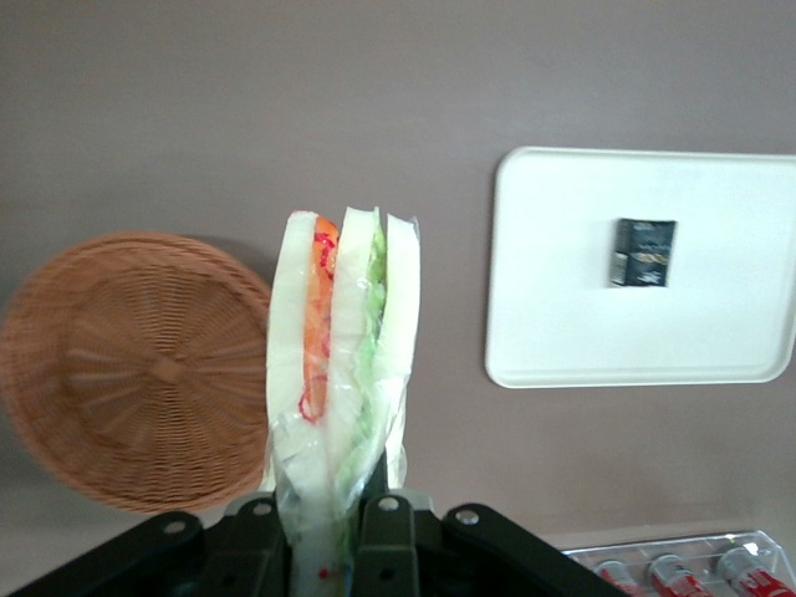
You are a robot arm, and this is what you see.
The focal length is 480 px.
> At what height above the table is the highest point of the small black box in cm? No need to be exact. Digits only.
3
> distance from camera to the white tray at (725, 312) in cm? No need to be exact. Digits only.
57
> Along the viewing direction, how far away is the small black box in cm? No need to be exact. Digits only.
51
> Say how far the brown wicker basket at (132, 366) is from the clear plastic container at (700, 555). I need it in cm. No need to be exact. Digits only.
74
